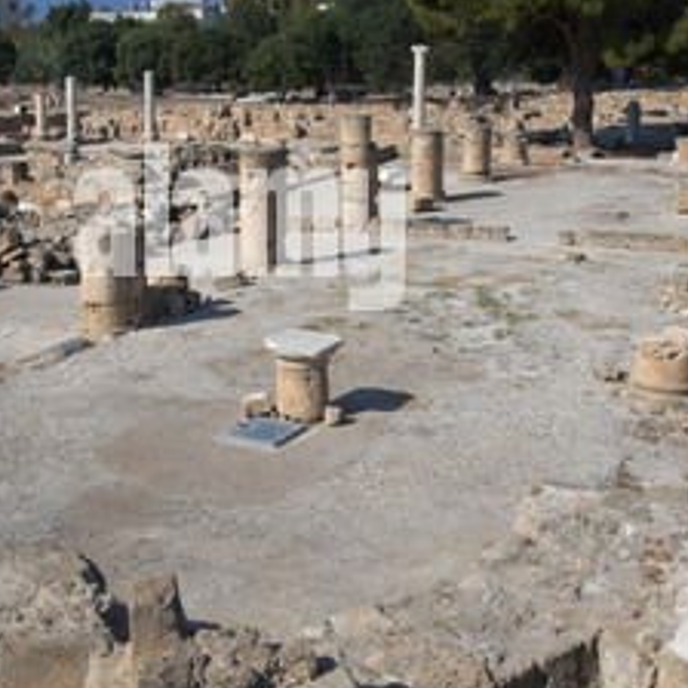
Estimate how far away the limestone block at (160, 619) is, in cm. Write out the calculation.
Edges: (158, 571), (158, 654)
Real size ≈ 34.6 cm
Size in pixels = 654 - 571 = 83 px
Focal length ≈ 1070 px
Depth = focal length * real size / size in pixels = 1070 * 34.6 / 83 = 446.0 cm
